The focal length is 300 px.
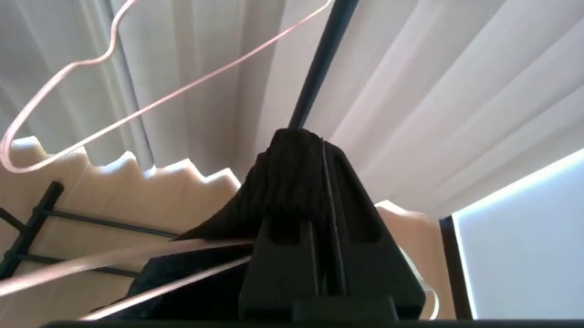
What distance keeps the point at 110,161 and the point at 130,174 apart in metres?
0.100

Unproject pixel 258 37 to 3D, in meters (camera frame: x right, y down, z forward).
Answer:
(-0.081, -0.314, 0.737)

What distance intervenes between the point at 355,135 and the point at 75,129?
100.2cm

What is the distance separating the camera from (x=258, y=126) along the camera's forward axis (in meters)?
0.975

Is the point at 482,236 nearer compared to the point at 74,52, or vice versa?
the point at 74,52

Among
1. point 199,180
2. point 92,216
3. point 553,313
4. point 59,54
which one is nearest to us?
point 59,54

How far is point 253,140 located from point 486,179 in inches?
35.56

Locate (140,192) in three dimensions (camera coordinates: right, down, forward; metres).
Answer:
(-0.629, 0.122, 1.234)

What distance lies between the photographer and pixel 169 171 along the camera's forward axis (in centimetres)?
131.5

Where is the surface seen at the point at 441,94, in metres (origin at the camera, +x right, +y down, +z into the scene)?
(0.410, -0.190, 0.809)

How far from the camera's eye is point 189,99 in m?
0.928

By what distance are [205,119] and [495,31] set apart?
83.6cm

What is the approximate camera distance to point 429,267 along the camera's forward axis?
1.388 metres

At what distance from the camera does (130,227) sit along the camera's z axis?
114.1 centimetres

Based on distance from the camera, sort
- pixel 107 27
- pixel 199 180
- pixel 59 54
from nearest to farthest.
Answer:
pixel 107 27 < pixel 59 54 < pixel 199 180

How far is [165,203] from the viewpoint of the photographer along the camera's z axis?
123.6cm

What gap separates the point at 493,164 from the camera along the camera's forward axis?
1.051 m

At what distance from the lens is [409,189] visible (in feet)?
4.153

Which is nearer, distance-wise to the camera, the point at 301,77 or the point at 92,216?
the point at 301,77

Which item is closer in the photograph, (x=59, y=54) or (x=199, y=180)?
(x=59, y=54)

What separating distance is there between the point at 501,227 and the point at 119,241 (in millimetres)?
1495

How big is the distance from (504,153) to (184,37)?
105.8 centimetres

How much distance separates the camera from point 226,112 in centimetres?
101.0
